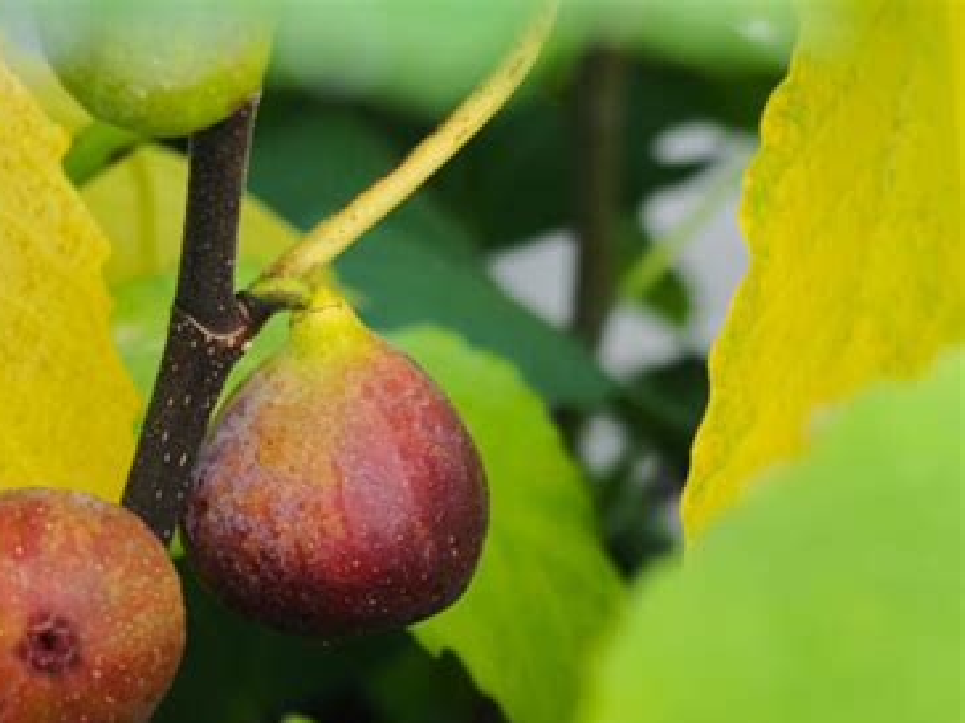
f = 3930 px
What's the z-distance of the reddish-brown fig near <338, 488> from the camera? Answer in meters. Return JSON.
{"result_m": 0.53}
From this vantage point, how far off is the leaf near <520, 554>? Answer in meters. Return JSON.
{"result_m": 0.74}
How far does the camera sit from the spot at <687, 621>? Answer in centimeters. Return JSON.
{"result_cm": 40}
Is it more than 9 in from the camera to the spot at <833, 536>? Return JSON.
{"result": true}
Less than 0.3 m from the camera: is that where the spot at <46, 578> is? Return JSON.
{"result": false}
